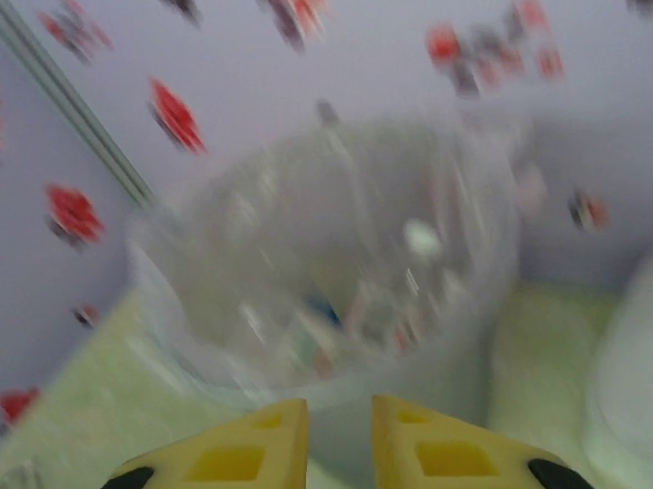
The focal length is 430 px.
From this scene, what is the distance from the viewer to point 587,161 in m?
0.435

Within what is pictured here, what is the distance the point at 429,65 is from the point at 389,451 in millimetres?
436

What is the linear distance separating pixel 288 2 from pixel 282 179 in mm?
199

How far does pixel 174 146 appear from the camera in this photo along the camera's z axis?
28.22 inches

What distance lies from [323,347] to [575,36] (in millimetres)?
334

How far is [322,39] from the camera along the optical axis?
1.525 ft

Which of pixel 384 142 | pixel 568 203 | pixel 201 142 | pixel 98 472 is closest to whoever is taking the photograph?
pixel 384 142

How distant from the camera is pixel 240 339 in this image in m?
0.295

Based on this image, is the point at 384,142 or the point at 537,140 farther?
the point at 537,140

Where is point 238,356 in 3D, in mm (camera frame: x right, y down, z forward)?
(-50, 65, 249)

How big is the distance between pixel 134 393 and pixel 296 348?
0.451 m

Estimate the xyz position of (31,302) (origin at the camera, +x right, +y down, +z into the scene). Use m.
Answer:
(-0.494, 0.097, 0.720)

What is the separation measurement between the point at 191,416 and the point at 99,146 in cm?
50.3

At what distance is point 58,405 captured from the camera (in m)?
0.650

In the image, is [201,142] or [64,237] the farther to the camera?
[64,237]

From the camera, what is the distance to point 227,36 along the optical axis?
513 millimetres

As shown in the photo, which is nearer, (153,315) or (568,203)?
(153,315)

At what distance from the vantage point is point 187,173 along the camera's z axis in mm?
758

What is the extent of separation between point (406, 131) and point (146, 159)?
577 mm

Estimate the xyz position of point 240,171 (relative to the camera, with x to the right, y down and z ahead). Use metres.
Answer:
(-0.079, -0.067, 0.396)

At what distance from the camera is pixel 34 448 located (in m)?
0.607

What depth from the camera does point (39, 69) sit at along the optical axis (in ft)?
2.219

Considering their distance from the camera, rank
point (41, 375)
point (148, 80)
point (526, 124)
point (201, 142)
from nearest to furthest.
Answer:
1. point (526, 124)
2. point (148, 80)
3. point (201, 142)
4. point (41, 375)
